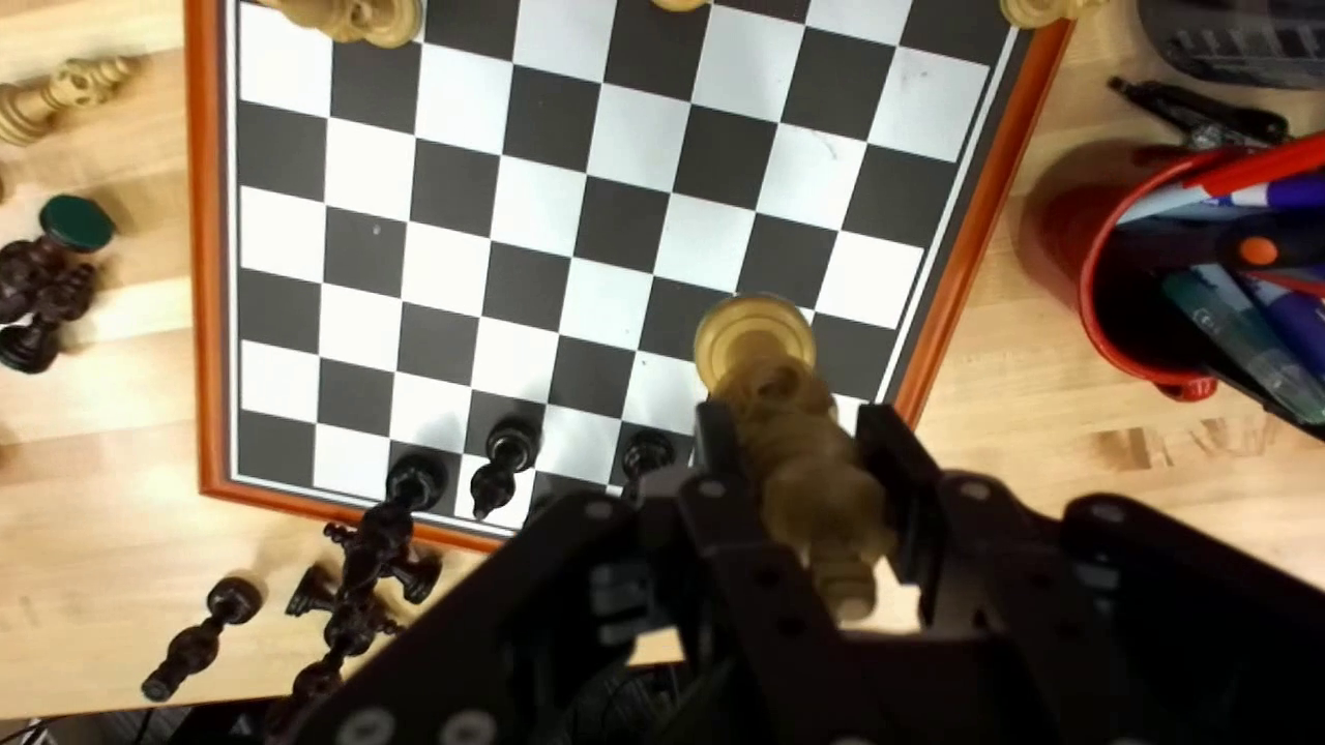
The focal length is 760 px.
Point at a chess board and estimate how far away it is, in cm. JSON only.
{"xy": [499, 192], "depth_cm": 35.1}
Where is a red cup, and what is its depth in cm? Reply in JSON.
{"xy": [1143, 337], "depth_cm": 31.7}
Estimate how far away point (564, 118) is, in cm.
33.7
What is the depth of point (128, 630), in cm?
49.5
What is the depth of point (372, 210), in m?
0.36
